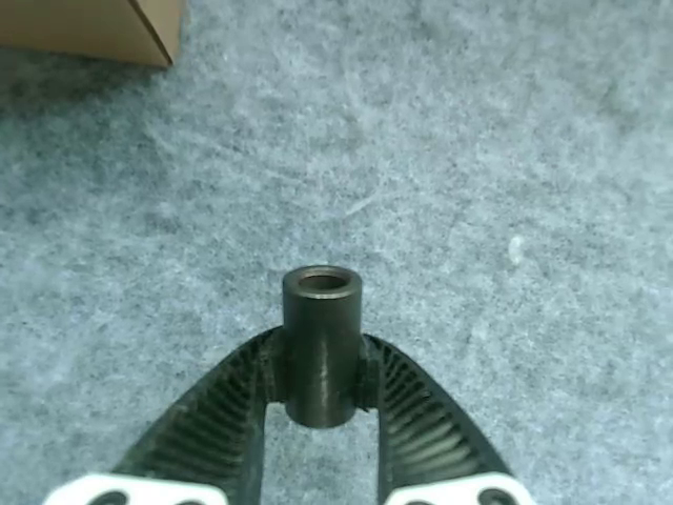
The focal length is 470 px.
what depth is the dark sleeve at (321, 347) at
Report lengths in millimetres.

around 106 mm

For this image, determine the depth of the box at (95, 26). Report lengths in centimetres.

around 12.8 cm

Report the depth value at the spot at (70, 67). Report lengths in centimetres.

around 15.1 cm

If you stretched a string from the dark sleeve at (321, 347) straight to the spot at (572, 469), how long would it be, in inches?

around 4.3 in

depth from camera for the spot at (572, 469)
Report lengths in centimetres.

around 15.8 cm

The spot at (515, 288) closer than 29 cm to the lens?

yes

